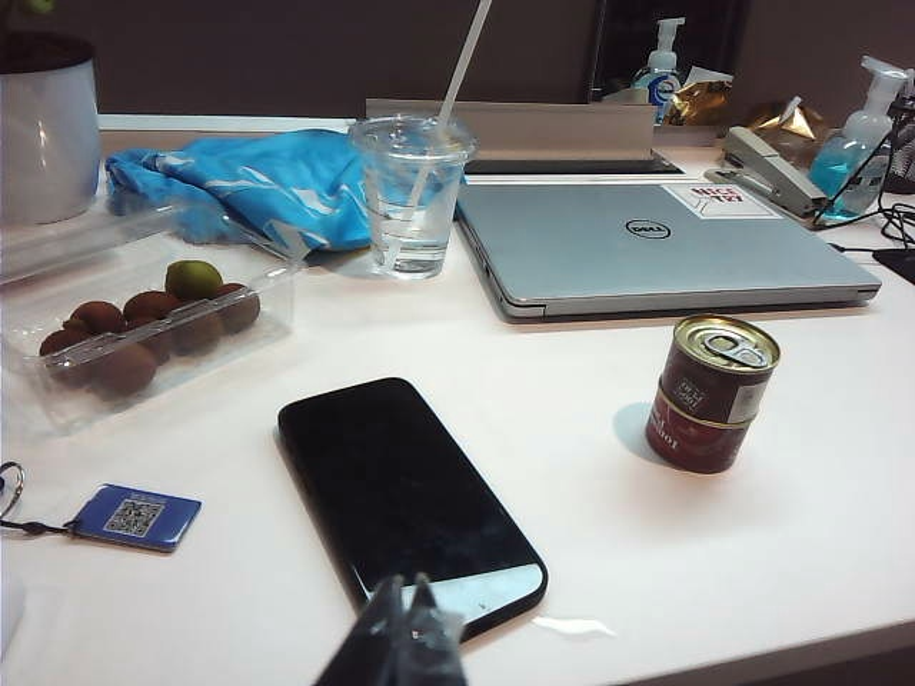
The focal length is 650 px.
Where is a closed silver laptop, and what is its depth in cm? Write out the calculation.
Location: (665, 243)
Edge pixels: (470, 248), (835, 252)
Size in the image = sqrt((835 - 470)**2 + (252 - 248)**2) = 365 px
Physical size ~ 32.4 cm
Distance = focal length * physical size / size in the image = 650 * 32.4 / 365 = 57.7 cm
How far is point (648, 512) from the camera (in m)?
0.337
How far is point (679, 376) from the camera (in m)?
0.347
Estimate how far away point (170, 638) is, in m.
0.260
